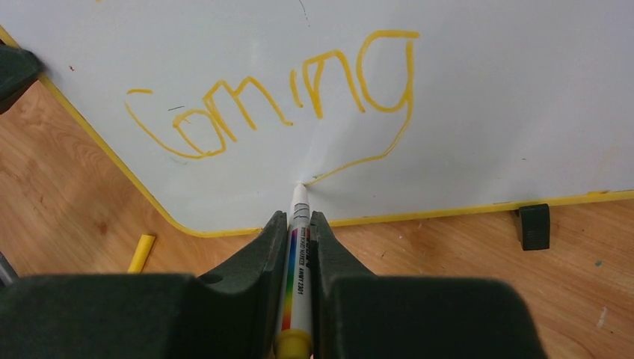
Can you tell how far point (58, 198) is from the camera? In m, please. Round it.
0.39 m or so.
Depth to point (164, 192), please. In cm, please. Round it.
About 23 cm.
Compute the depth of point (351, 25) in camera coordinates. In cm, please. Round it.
13 cm, roughly.
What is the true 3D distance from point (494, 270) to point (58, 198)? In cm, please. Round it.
I get 47 cm.
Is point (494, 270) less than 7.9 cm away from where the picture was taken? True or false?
False.
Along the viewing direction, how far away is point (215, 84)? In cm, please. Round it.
16 cm, roughly.
